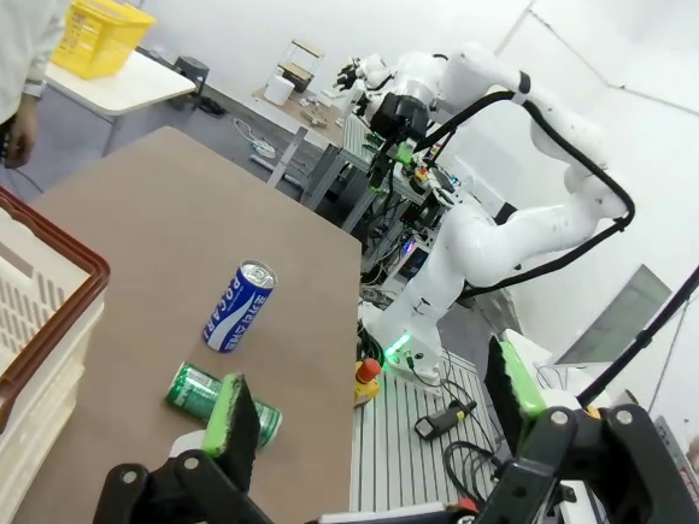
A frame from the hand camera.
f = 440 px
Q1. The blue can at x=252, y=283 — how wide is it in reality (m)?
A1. 0.048

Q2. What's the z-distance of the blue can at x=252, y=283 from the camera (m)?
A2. 0.516

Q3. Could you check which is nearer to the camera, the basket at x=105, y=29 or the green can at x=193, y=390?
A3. green can

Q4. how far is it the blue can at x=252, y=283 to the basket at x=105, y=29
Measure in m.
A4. 0.830

